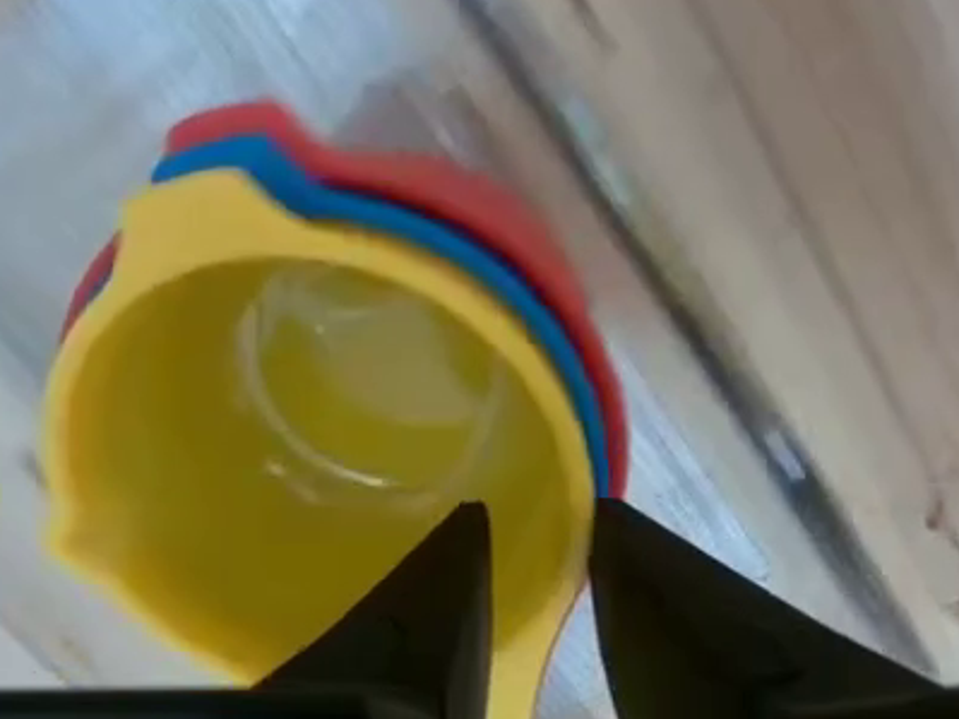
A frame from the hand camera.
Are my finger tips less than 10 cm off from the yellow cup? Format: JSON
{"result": true}
